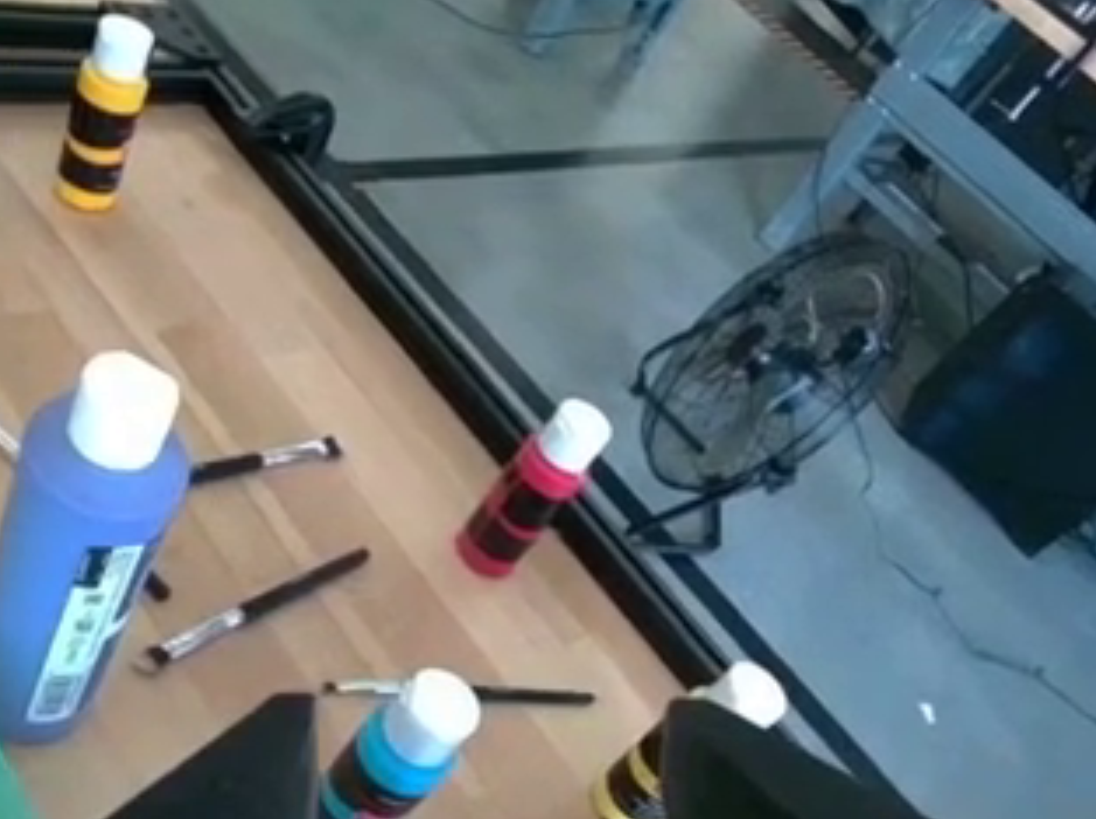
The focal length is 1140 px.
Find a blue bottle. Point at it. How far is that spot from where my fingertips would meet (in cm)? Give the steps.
Where the fingertips would meet: pixel (508, 744), depth ~ 10.9 cm
Blue bottle: pixel (103, 470), depth ~ 32.2 cm
Forward = object depth - fingertip depth = 32.2 - 10.9 = 21.3 cm
Right of the fingertips ~ -9.4 cm
Down from the fingertips ~ -4.1 cm
Total distance = sqrt(forward**2 + right**2 + down**2) = sqrt(21.3**2 + (-9.4)**2 + (-4.1)**2) = 23.6 cm
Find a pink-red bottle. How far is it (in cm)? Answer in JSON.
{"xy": [548, 474], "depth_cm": 52.6}
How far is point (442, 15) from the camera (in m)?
3.224
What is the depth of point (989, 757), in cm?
212.3
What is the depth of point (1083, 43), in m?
2.528
